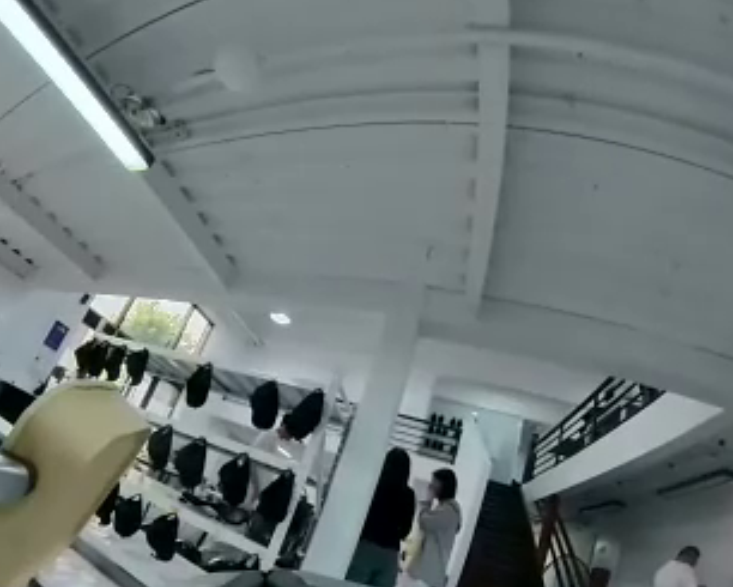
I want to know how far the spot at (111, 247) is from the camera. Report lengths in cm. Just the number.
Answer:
329.8
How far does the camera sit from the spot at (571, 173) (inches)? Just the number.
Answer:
67.2
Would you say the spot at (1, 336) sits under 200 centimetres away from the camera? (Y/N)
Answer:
N.
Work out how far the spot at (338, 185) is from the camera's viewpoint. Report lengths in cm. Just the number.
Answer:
216.6
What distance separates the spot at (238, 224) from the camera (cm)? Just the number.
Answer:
264.6
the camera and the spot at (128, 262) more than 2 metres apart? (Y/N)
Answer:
Y.
